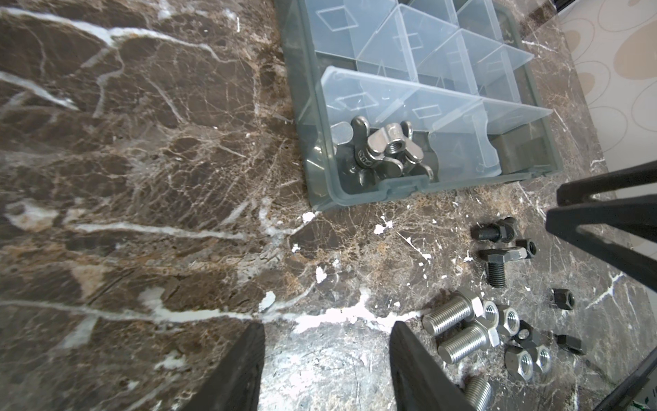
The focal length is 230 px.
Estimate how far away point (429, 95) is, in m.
0.17
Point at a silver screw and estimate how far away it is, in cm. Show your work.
Pixel: (464, 307)
Opposite edges: (423, 325), (479, 297)
Apparent size = sqrt((479 - 423)**2 + (325 - 297)**2) = 63 px
Real size ~ 5.3 cm
Distance = focal length * real size / apparent size = 230 * 5.3 / 63 = 19.3 cm
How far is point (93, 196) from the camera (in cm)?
11.8
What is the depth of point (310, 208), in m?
0.17
